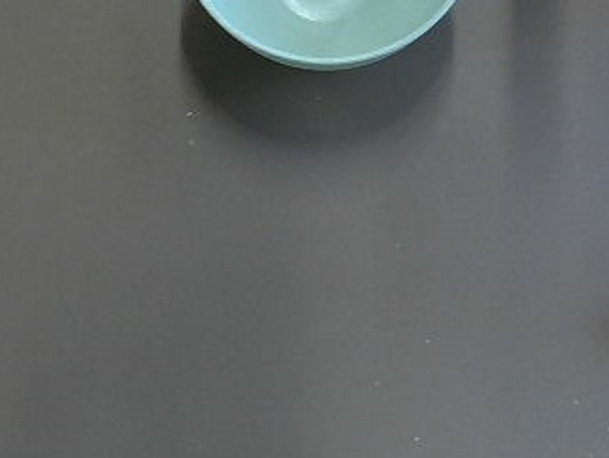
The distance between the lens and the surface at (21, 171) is 0.423m.
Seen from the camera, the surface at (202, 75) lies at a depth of 0.428m.
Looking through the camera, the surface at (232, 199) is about 0.419m away.
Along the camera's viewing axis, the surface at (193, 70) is 0.428m out.
